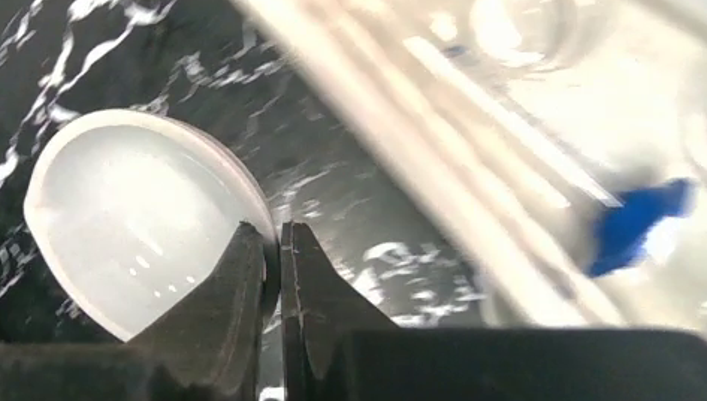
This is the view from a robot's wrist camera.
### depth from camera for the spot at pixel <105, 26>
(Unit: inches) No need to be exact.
~14 in

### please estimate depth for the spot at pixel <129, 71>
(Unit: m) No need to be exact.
~0.35 m

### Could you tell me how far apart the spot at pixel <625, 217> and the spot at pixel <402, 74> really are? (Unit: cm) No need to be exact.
~12 cm

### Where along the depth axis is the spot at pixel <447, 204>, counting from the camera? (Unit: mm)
~191 mm

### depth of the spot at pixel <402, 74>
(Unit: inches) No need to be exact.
~13 in

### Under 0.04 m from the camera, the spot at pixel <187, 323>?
no

